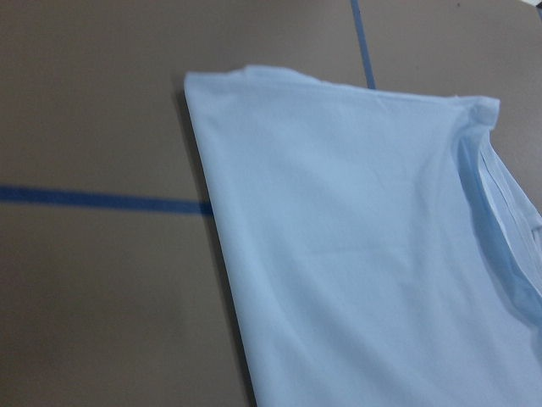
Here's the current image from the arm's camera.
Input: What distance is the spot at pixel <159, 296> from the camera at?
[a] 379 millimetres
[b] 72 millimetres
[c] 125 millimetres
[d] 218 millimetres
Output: d
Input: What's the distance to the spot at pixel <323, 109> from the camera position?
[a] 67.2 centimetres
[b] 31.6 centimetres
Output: b
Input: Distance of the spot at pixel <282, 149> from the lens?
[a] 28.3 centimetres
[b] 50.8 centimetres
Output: a
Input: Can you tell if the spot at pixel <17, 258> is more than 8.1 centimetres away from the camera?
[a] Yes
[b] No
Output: a
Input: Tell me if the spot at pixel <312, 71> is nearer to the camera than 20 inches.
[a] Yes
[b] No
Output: a
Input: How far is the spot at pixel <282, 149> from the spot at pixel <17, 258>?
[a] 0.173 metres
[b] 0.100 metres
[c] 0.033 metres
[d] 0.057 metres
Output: a
